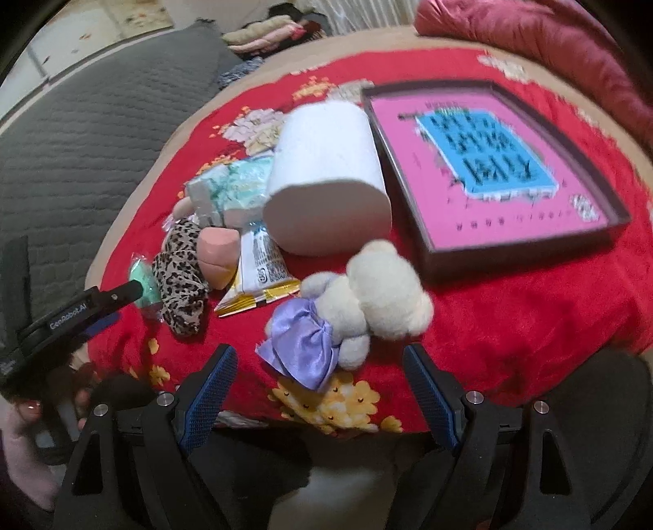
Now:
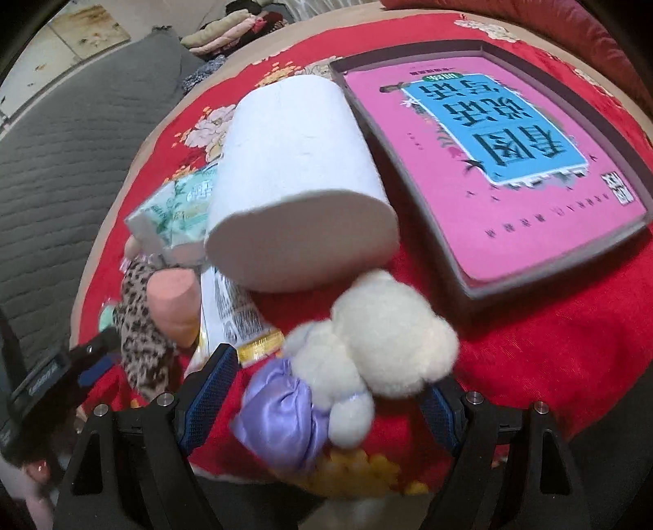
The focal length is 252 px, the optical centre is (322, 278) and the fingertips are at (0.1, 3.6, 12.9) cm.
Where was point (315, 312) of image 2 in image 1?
[328, 267]
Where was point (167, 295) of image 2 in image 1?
[217, 242]
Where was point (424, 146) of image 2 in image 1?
[423, 165]
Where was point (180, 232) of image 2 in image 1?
[234, 199]
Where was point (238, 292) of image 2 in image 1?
[273, 248]
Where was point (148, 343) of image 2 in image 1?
[190, 280]
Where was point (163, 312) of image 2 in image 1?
[210, 255]
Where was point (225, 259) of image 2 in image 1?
[274, 216]
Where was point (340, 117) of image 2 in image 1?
[363, 136]
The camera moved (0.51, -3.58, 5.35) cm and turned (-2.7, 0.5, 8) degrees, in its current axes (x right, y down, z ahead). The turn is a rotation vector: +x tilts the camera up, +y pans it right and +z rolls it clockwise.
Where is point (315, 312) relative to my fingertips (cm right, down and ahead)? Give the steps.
Same point in image 1: (328, 267)
Lens distortion: small
Without the rotation = (328, 267) rotated by (2.7, -0.5, -8) degrees = (323, 255)
Parallax in y = 255 - 312 = -57 px
Pixels from centre = 255 - 278 = -23 px
Depth = (focal length * move down - pixels from centre * move ahead) / parallax = (252 * (-3.58) - (-23) * 5.35) / (-57) = (-902.16 - (-123.05)) / (-57) = -779.11 / (-57) = 13.7 cm
Right of the camera = (x - centre x) * depth / focal length = (315 - 322) * 13.7 / 252 = -0.4 cm
Down from the camera = (y - centre y) * depth / focal length = (312 - 278) * 13.7 / 252 = 1.8 cm
Offset = (right, down, depth) - fingertips = (-0.4, 1.8, 13.7) - (0.1, 3.6, 12.9) = (-0.5, -1.8, 0.8) cm
Would closing now pinch that exact spot? maybe
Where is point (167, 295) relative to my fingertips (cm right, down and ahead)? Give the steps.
Same point in image 1: (217, 242)
Lens distortion: too large to triangulate
Depth: about 13.3 cm
Right of the camera: about -9.5 cm
Down from the camera: about 1.0 cm
Offset = (right, down, depth) - fingertips = (-9.5, 1.0, 13.3) - (0.1, 3.6, 12.9) = (-9.6, -2.6, 0.4) cm
Would closing now pinch that exact spot? no
